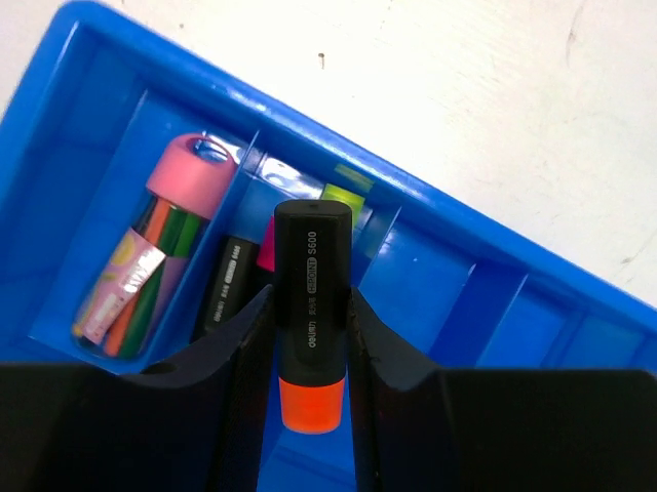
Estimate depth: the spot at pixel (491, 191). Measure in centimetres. It's roughly 27.7 cm from the lens.
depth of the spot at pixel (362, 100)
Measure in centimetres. About 26.2 cm from the camera.
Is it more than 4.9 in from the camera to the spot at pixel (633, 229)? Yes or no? yes
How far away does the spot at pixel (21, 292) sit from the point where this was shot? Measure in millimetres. It's 222 mm away.
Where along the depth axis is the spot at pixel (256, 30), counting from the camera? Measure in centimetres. Close to 25.0 cm.
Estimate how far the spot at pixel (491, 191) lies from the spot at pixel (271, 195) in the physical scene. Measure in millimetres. Around 150 mm.
